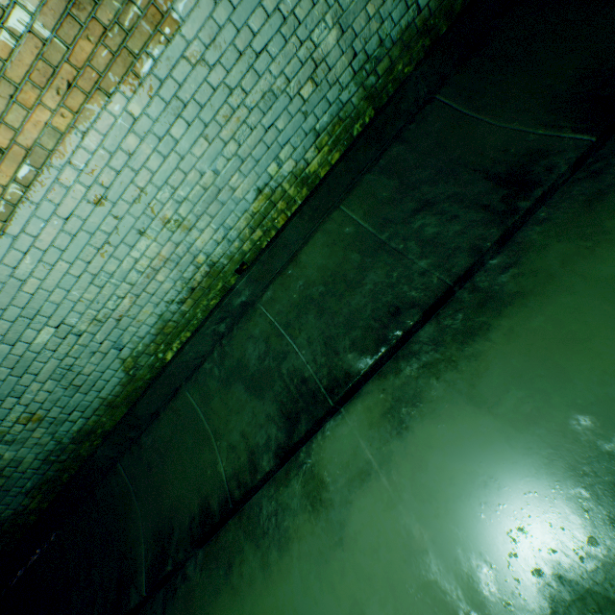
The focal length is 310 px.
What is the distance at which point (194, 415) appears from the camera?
3242 millimetres

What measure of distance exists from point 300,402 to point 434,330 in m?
1.22

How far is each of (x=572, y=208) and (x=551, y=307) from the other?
725 millimetres

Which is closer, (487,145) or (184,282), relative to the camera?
(487,145)

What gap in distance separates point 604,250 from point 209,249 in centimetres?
286

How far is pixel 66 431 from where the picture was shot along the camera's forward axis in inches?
130

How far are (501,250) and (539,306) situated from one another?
515 mm

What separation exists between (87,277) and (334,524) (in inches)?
107

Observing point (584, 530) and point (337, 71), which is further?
point (337, 71)

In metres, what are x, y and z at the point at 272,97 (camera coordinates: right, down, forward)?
(-0.28, -1.68, 2.46)

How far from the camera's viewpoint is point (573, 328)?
1.70 metres

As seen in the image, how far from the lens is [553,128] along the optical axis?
7.20 ft

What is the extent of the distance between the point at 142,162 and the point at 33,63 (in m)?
0.73

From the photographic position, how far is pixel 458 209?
7.89 feet

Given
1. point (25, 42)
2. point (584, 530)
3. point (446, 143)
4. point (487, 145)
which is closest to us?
point (584, 530)

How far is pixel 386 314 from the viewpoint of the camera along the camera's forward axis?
2.41 metres

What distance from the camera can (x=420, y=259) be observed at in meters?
2.44

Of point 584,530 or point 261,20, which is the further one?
point 261,20

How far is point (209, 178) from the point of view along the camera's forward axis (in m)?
2.58

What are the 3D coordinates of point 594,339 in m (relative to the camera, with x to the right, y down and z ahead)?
(1.50, 0.17, 1.61)

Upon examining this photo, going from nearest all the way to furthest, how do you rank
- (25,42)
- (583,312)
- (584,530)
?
(584,530) < (583,312) < (25,42)

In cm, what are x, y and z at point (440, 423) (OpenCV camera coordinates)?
(83, 72, 192)

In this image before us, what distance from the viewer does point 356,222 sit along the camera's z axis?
9.41 feet
